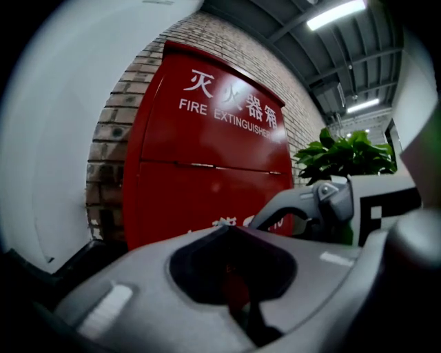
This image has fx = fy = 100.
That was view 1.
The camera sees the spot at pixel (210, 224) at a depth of 13 centimeters.
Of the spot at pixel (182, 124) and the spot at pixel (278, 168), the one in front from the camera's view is the spot at pixel (182, 124).
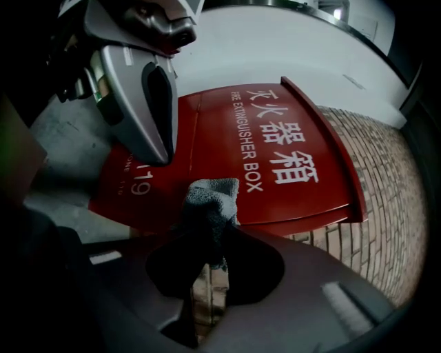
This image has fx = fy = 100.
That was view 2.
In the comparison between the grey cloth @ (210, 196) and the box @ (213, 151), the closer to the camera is the grey cloth.
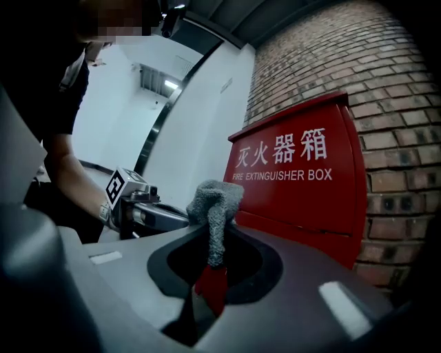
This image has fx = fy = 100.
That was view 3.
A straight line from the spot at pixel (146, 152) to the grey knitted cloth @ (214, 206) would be 62 centimeters long.
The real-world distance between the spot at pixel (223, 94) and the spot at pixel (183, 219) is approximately 93 centimeters.
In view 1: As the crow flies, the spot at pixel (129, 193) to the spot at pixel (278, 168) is 26 centimeters.
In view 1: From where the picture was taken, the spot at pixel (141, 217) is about 9 centimeters away.
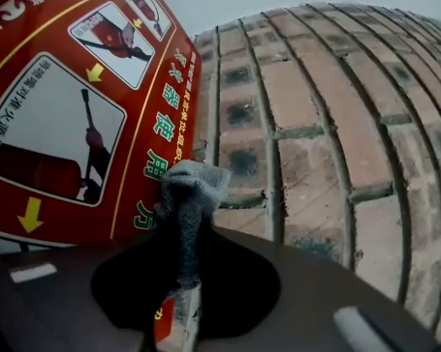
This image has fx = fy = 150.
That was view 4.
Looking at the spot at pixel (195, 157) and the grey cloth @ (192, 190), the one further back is the spot at pixel (195, 157).
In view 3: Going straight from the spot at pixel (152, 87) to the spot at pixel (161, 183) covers 359 centimeters.
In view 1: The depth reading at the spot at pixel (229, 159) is 15 centimeters.
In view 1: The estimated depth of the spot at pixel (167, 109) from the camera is 11 centimeters.
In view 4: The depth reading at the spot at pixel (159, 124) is 10 centimeters.
